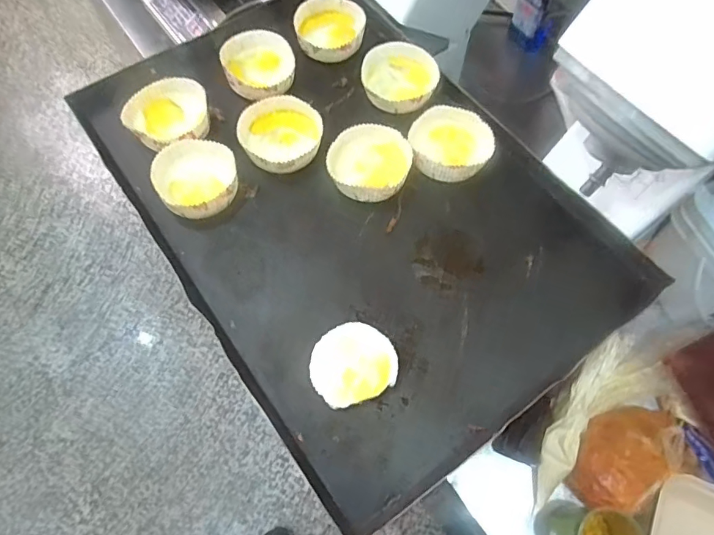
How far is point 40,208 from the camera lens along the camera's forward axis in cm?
181.1

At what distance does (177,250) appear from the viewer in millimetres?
518

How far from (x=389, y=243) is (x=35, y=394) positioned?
145.7 centimetres

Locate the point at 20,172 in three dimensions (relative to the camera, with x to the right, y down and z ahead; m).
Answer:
(-1.264, -0.357, 1.841)

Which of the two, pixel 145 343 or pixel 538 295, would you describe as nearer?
pixel 538 295

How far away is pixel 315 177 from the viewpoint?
566 mm

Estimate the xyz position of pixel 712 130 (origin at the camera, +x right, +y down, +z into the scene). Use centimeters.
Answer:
(22.6, -8.7, 30.6)

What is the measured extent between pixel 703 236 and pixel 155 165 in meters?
0.695

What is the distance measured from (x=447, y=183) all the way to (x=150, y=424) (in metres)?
1.287

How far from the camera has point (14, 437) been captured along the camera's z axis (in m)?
1.420

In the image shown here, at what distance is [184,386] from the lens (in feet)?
4.928

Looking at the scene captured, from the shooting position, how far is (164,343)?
156.0 cm

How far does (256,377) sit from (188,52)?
0.470 metres

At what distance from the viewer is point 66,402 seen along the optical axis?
1478mm

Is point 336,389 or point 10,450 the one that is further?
point 10,450

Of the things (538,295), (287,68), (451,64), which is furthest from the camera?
(451,64)

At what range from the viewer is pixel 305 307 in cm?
49.3

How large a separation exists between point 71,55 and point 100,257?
1076 mm

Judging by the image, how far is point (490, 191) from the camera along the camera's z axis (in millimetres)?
550

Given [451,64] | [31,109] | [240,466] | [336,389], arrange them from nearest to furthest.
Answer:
[336,389]
[451,64]
[240,466]
[31,109]

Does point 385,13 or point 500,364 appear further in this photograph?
point 385,13

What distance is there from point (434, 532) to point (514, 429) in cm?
87.4

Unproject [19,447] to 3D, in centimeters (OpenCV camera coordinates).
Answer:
(-99.3, 53.2, 141.6)
